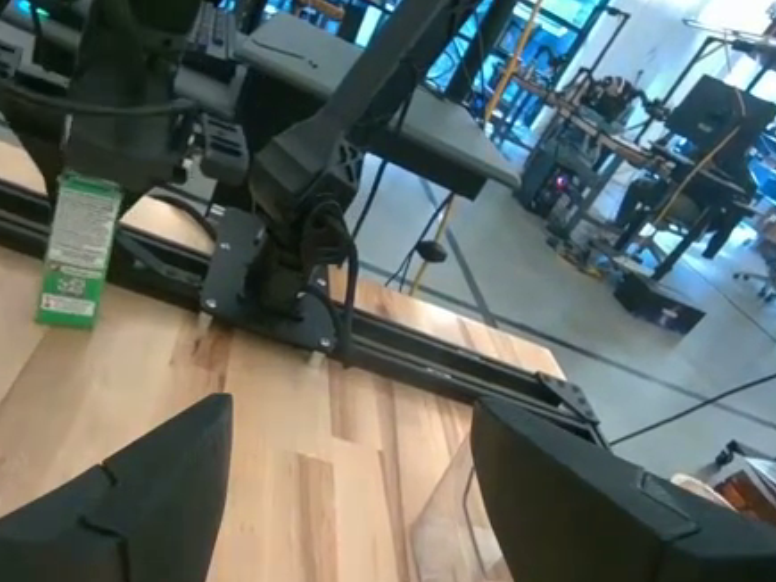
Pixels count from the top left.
### Give me the side offset to the box at (86,215), measured from the fingertips. Report lengths in millimeters. Roughly is fine.
160 millimetres left

### Going 200 millimetres along the direction the fingers point: short of the box at (86,215) still?
Yes

